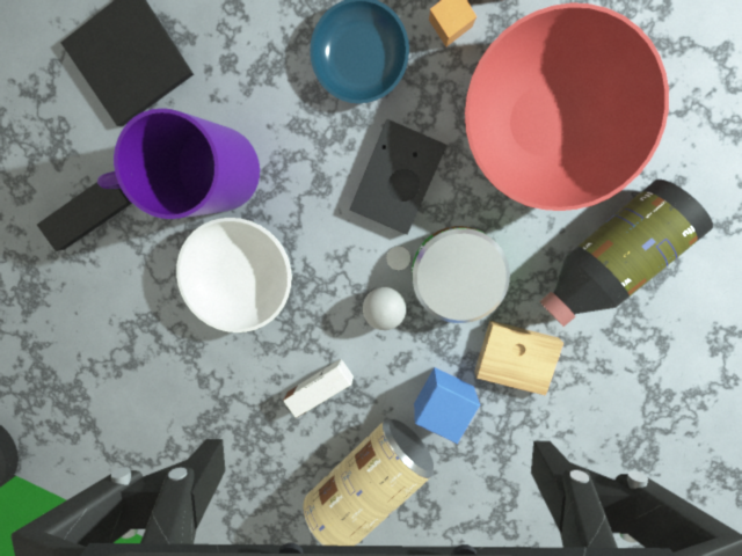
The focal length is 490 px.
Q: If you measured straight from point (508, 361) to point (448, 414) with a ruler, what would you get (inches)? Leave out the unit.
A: 3.0
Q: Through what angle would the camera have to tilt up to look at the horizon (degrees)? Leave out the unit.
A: 79
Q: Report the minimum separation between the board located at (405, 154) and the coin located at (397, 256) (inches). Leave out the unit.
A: 0.5
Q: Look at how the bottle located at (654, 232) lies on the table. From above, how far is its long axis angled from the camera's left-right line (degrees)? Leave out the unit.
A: 44
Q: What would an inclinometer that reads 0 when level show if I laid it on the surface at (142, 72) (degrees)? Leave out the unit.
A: 0
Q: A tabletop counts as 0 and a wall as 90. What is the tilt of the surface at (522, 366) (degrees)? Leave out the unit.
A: 0
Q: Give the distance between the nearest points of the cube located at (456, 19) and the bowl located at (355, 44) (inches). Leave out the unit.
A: 0.9
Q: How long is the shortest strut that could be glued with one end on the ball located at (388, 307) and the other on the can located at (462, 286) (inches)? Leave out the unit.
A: 0.5
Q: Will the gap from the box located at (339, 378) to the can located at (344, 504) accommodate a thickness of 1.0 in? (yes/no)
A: Yes
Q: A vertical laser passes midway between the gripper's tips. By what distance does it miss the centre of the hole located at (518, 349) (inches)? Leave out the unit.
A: 5.3
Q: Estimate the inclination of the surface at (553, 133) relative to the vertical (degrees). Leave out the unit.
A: 90
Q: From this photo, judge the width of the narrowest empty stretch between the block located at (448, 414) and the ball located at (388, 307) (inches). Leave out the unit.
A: 2.3
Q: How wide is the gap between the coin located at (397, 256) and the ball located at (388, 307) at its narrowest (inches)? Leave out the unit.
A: 0.8
